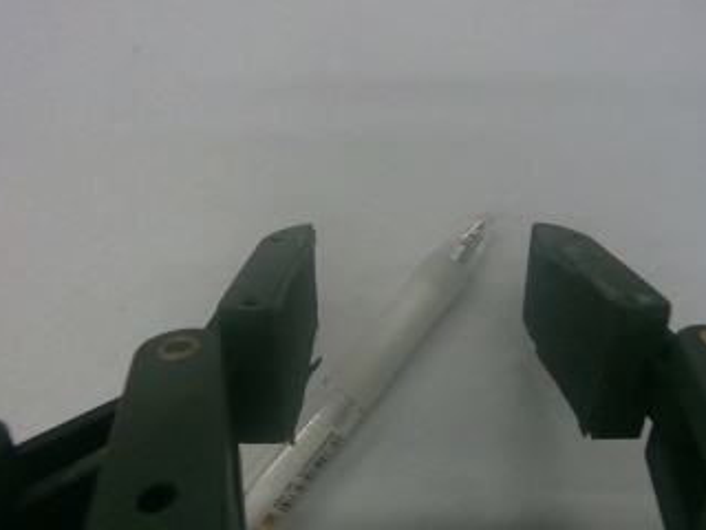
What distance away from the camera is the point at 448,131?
0.447 ft

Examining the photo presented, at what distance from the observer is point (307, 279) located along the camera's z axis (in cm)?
9.2

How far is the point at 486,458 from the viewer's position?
10.3cm

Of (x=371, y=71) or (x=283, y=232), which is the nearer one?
(x=283, y=232)

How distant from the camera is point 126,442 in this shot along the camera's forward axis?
5.6 centimetres

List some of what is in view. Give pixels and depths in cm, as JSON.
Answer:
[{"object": "pen", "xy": [384, 365], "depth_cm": 11.2}]

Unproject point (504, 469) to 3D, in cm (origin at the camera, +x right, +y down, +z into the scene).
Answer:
(3.3, 4.4, 10.2)

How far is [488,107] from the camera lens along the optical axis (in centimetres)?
13.8

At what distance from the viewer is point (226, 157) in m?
0.142

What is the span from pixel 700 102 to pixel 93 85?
0.185 metres

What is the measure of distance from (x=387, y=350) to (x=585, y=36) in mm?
116

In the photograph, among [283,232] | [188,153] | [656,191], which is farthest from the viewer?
[188,153]

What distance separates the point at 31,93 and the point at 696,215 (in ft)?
0.657

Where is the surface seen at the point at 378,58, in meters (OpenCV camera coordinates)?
(0.008, -0.064, 0.149)

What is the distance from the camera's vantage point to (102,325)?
12.7 cm

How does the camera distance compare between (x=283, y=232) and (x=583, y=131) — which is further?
(x=583, y=131)

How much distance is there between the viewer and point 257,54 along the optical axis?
0.155 m
